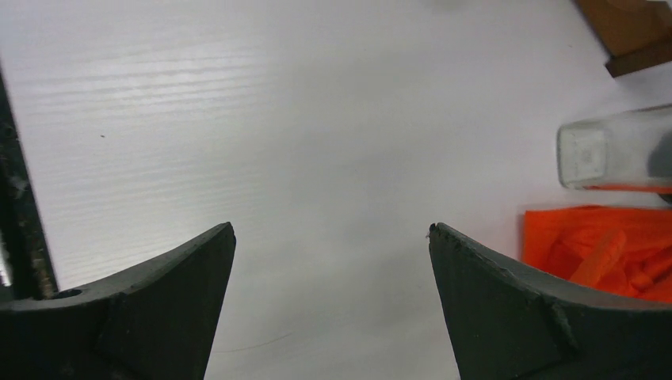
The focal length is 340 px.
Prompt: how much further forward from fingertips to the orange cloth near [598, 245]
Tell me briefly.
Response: Approx. 21 mm.

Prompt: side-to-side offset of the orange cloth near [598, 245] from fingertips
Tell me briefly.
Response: Probably 159 mm right.

